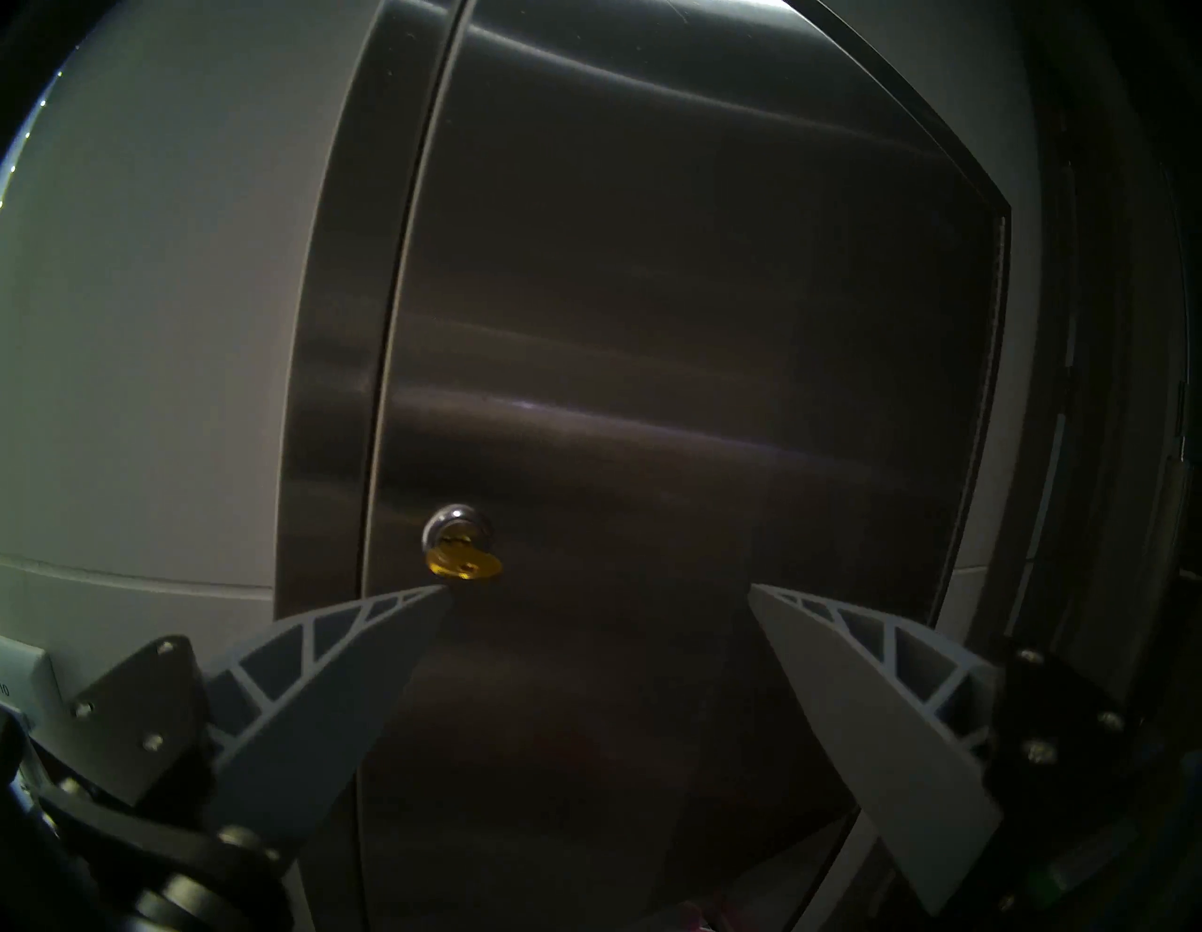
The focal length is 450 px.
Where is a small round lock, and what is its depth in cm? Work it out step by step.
Position in the image: (458, 524)
Edges: (444, 507), (469, 580)
Span in pixels = √((469 − 444)² + (580 − 507)²) = 77 px
Real span ≈ 2.5 cm
Distance from the camera = focal length × real span / span in pixels = 450 × 2.5 / 77 = 14.6 cm
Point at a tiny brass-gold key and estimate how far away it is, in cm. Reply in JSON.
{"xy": [464, 563], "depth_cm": 13.9}
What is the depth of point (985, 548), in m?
0.371
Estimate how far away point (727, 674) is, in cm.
22.5
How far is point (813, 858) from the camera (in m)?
0.346
